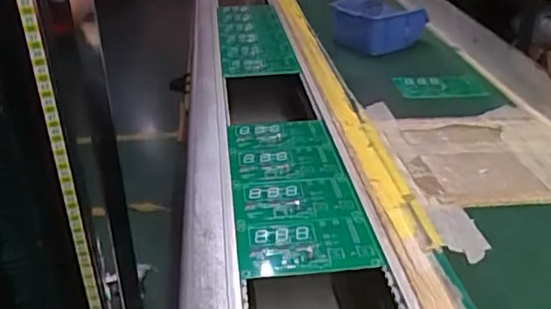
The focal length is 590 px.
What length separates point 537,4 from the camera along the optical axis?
7.509 feet

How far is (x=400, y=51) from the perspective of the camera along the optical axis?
1.030 metres

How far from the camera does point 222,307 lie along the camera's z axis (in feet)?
1.453

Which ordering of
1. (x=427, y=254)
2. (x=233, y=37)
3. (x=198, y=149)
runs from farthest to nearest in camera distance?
(x=233, y=37), (x=198, y=149), (x=427, y=254)

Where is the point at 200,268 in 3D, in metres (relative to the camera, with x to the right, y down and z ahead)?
(-0.061, 0.093, 0.481)

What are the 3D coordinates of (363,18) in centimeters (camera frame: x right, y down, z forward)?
(15.0, -23.3, 100.5)

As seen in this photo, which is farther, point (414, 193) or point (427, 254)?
point (414, 193)

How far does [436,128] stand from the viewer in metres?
0.736

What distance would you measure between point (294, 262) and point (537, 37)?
222.9cm

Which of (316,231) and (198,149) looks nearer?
(316,231)

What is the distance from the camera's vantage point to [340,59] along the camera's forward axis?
3.579 feet

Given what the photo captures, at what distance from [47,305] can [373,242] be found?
0.770 m

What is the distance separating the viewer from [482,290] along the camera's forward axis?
45.8 centimetres

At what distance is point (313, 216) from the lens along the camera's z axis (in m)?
0.571

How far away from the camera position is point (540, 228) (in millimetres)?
541

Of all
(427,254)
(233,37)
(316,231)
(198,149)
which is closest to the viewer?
(427,254)

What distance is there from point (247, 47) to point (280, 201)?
23.25 inches

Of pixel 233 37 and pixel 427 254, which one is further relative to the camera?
pixel 233 37

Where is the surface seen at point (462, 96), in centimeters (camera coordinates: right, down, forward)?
(26.6, -8.3, 83.8)

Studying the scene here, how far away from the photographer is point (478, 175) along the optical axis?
2.046 ft

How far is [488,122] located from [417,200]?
23.1 centimetres

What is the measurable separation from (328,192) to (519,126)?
11.34 inches
